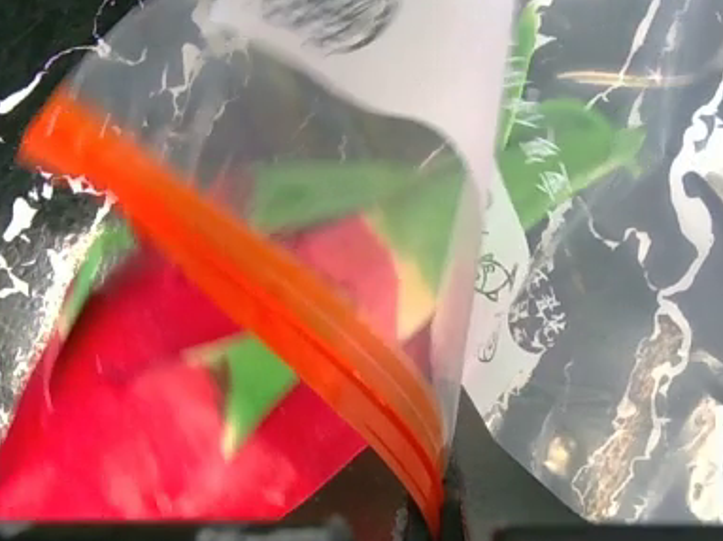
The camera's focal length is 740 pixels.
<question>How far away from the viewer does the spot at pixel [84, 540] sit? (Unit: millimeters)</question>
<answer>35 millimeters.</answer>
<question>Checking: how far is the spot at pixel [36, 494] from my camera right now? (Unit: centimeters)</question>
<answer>16.9 centimeters.</answer>
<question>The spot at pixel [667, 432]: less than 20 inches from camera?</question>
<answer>Yes.</answer>
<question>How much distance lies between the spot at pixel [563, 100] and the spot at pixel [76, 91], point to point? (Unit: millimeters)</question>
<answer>157 millimeters.</answer>
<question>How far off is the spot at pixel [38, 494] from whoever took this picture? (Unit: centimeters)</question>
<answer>16.9 centimeters.</answer>
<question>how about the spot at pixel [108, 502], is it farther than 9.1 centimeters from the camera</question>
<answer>Yes.</answer>
